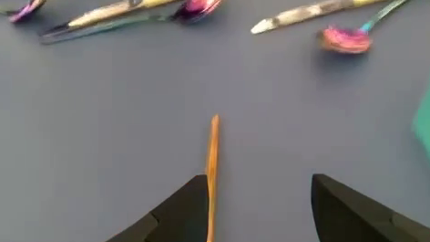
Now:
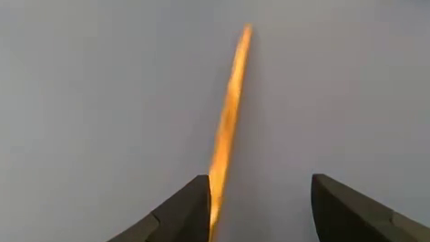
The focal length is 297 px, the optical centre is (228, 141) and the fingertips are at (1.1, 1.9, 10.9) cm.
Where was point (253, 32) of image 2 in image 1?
[221, 119]
